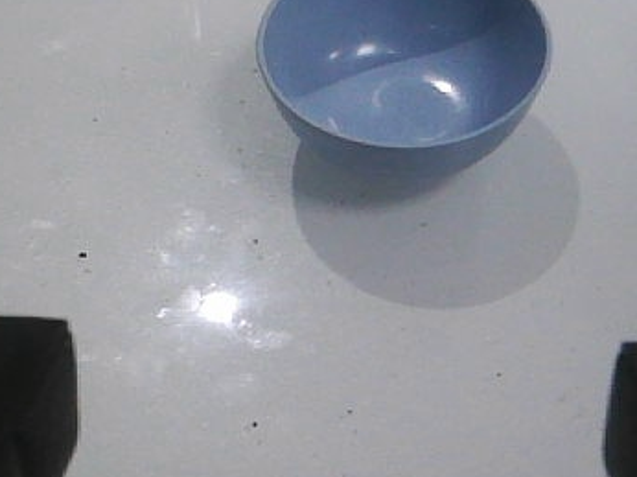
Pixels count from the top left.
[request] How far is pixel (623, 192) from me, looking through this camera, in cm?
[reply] Pixel (623, 192) has a depth from the camera of 42.0 cm.
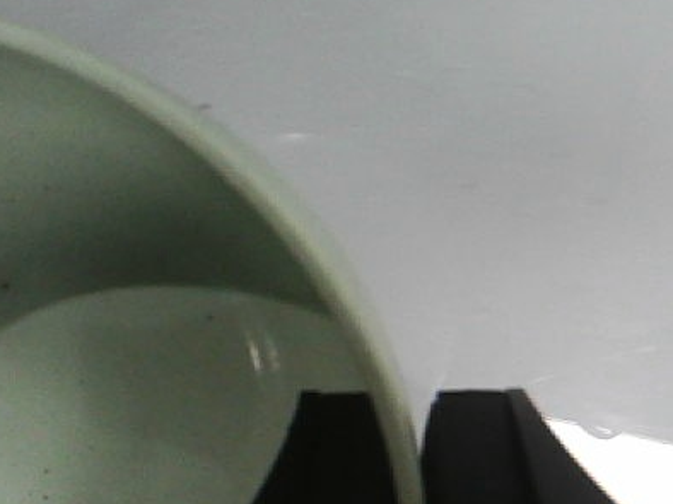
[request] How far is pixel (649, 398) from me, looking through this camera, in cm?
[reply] Pixel (649, 398) has a depth from the camera of 21.6 cm.
